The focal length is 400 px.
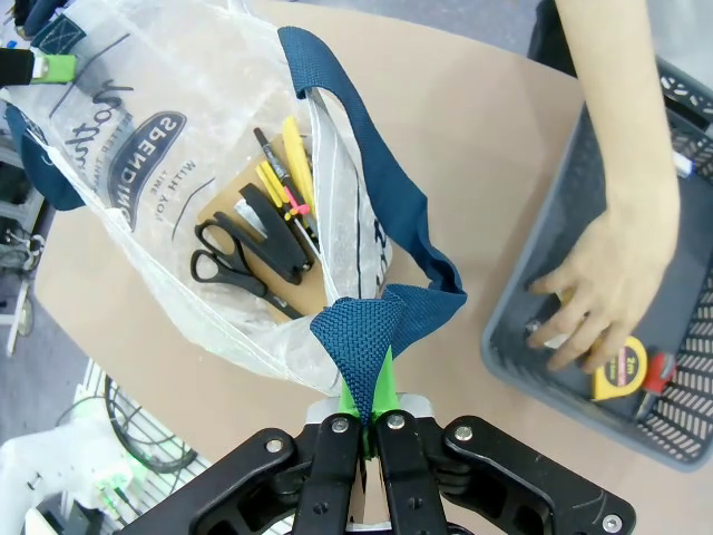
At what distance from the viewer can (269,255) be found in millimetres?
411

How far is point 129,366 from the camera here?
1.632ft

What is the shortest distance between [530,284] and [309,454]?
324 mm

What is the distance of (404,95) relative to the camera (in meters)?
0.442

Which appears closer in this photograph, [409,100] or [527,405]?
[527,405]

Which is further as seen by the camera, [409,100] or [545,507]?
[409,100]

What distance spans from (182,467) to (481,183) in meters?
0.653

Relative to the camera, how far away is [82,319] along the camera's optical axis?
533 millimetres

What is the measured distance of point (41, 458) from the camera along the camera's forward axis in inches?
18.61

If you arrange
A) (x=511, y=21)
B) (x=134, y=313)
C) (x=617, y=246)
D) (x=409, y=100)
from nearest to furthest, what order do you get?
(x=617, y=246), (x=409, y=100), (x=134, y=313), (x=511, y=21)

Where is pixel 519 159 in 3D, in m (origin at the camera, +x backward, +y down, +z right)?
(-0.399, -0.125, 0.175)

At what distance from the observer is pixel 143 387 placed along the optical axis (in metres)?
0.489

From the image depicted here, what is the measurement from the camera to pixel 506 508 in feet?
0.276

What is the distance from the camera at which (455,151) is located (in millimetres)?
419

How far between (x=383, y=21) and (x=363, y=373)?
49.9 centimetres

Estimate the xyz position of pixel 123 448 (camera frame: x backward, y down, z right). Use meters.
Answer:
(-0.631, 0.330, -0.448)

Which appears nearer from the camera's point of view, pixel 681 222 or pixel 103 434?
pixel 681 222

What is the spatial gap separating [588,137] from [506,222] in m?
0.138

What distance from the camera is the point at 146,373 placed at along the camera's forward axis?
0.488m

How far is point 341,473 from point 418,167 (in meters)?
0.386

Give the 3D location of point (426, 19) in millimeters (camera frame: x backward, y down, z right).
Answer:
(-1363, -1020, 273)

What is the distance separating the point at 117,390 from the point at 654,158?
849 mm

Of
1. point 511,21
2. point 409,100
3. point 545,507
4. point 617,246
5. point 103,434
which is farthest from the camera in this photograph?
point 511,21
